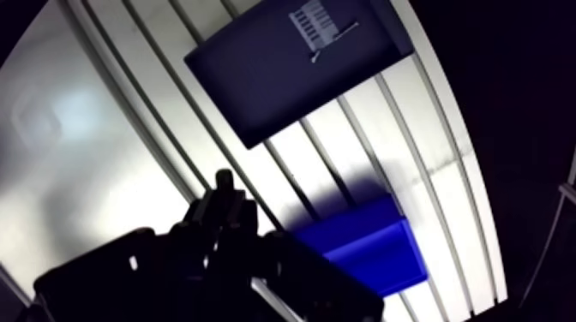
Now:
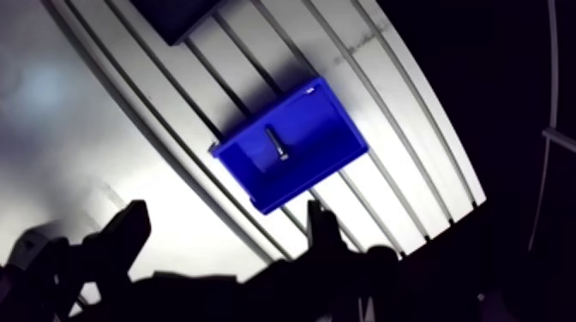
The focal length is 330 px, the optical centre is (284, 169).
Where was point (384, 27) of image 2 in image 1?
[466, 153]
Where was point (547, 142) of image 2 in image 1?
[561, 198]
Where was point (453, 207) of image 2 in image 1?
[476, 301]
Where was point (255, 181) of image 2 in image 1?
hidden
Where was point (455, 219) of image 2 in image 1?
[476, 311]
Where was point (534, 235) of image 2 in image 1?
[533, 282]
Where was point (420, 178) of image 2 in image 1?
[457, 281]
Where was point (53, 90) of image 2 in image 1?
[99, 154]
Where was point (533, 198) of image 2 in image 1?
[538, 248]
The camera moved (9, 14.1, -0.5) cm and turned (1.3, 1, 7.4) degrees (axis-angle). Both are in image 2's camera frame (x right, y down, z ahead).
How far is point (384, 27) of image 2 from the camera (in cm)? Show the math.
Match in image 1: (466, 153)
Lens distortion: too large to triangulate
Depth ≈ 38.0 cm
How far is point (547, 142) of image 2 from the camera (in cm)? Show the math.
Match in image 1: (561, 198)
Lens distortion: too large to triangulate
Depth ≈ 139.4 cm
